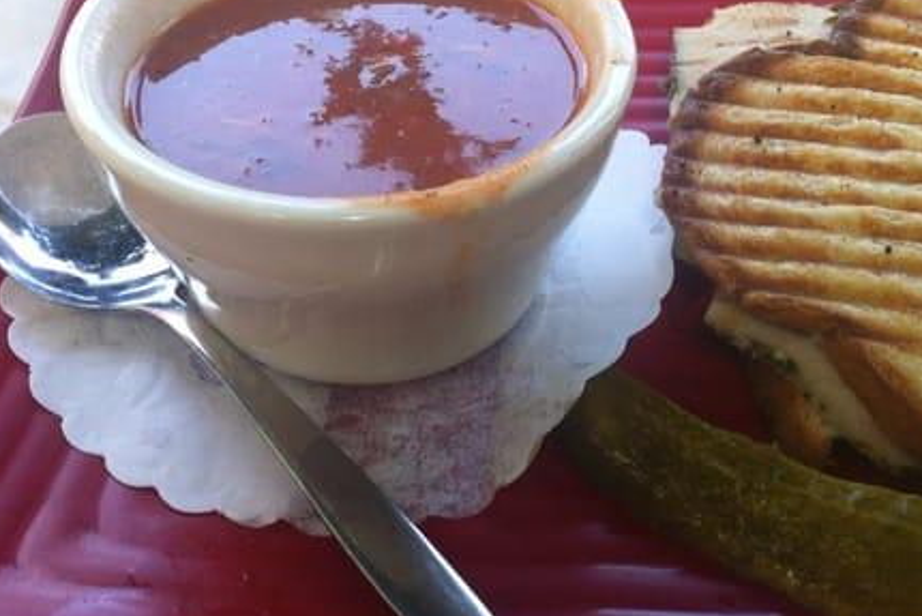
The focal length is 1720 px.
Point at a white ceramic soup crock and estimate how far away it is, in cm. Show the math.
Location: (352, 245)
Edges: (65, 44), (558, 232)
Size in pixels = sqrt((558 - 65)^2 + (232 - 44)^2) = 528 px
Physical size ≈ 9.7 cm
Depth = focal length * physical size / size in pixels = 1720 * 9.7 / 528 = 31.6 cm
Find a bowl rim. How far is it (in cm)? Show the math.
Location: (344, 209)
Edges: (61, 84), (631, 84)
Size in pixels = 631 - 61 = 570 px
Physical size ≈ 10.1 cm
Depth = focal length * physical size / size in pixels = 1720 * 10.1 / 570 = 30.5 cm
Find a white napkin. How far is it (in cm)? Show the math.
Location: (374, 428)
Edges: (71, 441), (657, 312)
Size in pixels = sqrt((657 - 71)^2 + (441 - 312)^2) = 600 px
Physical size ≈ 11.7 cm
Depth = focal length * physical size / size in pixels = 1720 * 11.7 / 600 = 33.5 cm
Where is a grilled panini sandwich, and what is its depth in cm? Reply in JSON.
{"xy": [880, 222], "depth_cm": 35.6}
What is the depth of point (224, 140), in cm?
31.2
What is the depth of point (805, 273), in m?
0.35
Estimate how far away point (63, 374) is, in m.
0.33
